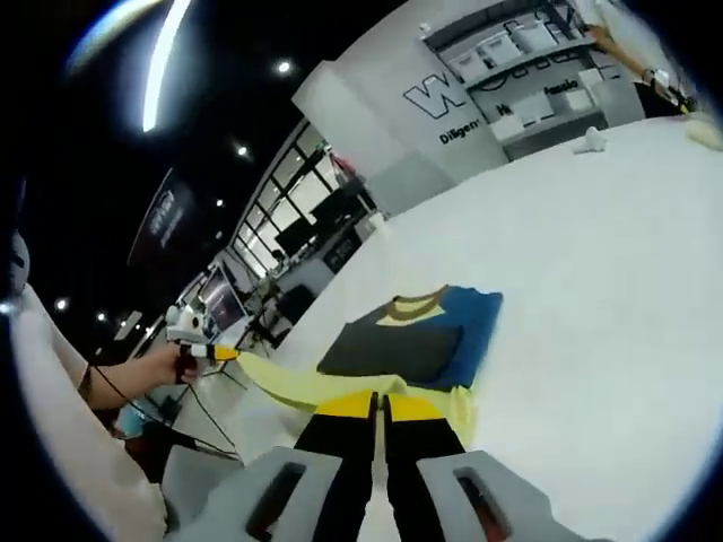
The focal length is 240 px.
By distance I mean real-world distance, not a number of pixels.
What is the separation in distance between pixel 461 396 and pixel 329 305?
1.965ft

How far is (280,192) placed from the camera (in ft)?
14.404

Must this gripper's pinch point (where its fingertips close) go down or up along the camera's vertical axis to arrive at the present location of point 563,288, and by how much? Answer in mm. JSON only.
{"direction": "up", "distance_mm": 48}

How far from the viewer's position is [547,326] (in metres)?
0.225

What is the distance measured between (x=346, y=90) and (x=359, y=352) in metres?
2.758

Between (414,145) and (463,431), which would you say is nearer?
(463,431)

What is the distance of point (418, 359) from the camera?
32.3 cm

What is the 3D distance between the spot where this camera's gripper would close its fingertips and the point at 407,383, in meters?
0.195

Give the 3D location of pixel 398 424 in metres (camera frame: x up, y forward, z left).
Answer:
(-0.052, 0.077, -0.008)

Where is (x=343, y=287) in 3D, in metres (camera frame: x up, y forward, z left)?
(-0.016, 0.819, 0.108)

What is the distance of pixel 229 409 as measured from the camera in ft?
2.033

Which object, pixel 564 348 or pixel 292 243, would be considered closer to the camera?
pixel 564 348

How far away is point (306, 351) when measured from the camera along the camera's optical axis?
601 millimetres

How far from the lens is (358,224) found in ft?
8.670

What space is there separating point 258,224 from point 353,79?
436.5 cm

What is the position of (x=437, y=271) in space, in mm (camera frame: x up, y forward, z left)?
(24, 499, -133)

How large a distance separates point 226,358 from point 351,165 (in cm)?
273.6

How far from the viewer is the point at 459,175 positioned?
2377 millimetres

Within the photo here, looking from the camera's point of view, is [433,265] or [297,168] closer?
[433,265]

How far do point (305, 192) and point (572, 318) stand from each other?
460.4 centimetres

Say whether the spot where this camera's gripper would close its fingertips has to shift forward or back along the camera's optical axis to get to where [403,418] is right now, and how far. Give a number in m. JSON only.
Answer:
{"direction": "back", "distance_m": 0.047}

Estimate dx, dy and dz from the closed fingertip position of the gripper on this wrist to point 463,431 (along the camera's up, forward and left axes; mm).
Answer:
(-95, 68, -78)

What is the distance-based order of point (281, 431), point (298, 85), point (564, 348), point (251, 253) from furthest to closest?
point (251, 253) > point (298, 85) > point (281, 431) > point (564, 348)

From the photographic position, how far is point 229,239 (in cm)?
602.4

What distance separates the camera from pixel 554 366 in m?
0.184

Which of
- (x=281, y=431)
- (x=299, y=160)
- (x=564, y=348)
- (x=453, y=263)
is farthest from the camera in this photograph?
(x=299, y=160)

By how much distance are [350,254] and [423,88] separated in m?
2.057
